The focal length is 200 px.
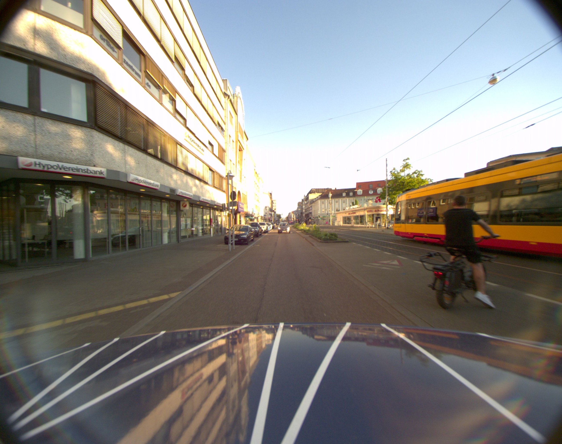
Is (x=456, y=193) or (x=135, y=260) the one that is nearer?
(x=135, y=260)

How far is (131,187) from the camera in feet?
25.5

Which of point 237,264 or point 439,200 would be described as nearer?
point 237,264

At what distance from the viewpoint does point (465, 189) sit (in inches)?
337

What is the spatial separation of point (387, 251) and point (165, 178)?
12630mm

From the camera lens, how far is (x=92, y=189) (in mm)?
7726

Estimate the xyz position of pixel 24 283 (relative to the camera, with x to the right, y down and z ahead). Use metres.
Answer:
(-7.10, 1.64, 5.45)

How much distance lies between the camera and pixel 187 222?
1782 cm

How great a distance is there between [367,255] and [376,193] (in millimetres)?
76996

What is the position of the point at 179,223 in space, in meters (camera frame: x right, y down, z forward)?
(-7.23, -0.06, 13.92)

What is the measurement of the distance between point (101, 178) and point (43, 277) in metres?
3.44

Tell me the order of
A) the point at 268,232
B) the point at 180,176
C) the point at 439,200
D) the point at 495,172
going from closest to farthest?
1. the point at 495,172
2. the point at 439,200
3. the point at 180,176
4. the point at 268,232

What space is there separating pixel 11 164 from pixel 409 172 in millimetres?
35756

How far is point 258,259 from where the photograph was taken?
8.99 m

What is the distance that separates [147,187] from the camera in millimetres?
8571

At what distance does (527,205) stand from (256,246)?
45.5 ft

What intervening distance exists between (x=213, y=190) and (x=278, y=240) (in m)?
8.11

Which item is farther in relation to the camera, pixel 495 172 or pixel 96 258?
pixel 96 258

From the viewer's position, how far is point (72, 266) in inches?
284

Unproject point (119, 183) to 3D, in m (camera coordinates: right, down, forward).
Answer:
(-5.96, -1.47, 7.25)

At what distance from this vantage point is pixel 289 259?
8.57 m

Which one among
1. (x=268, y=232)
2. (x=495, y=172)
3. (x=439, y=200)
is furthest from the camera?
(x=268, y=232)

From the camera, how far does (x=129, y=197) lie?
36.1 ft
